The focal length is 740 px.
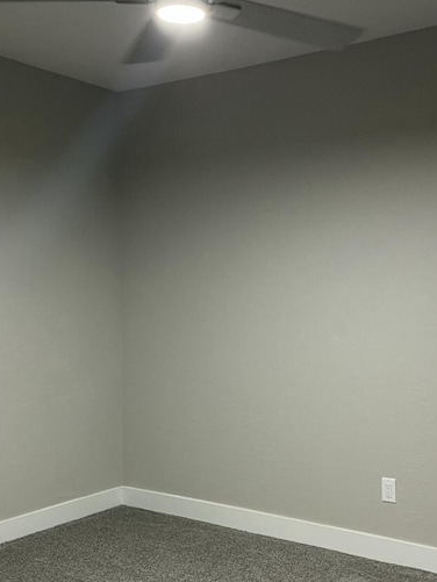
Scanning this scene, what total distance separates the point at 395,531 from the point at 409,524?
0.27 ft

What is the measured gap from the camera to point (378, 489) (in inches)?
135

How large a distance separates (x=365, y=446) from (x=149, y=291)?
159cm

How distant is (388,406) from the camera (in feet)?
11.2

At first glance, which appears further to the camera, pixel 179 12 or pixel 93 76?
pixel 93 76

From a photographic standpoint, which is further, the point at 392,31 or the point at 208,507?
the point at 208,507

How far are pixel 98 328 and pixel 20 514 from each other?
112cm

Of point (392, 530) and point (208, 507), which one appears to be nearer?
point (392, 530)

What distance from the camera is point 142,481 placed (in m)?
4.35

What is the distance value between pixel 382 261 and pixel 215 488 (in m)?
1.56

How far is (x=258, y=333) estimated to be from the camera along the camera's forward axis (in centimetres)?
388

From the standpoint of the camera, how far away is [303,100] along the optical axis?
3753 millimetres

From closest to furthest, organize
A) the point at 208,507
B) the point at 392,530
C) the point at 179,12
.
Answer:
the point at 179,12
the point at 392,530
the point at 208,507

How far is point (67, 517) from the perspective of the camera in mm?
4051

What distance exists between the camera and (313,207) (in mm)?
3701

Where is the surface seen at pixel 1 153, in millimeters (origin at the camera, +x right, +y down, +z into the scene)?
(-1081, -678, 3835)

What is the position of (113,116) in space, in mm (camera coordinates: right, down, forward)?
(-609, -1006, 4461)

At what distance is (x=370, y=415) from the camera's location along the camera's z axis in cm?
347

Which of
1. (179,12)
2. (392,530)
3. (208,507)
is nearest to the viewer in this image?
(179,12)

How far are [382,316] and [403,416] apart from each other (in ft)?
1.56

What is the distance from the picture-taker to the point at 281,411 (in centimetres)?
377

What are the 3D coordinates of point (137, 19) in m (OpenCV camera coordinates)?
(-0.34, -1.14, 3.28)

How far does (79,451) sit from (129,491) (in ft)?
1.45
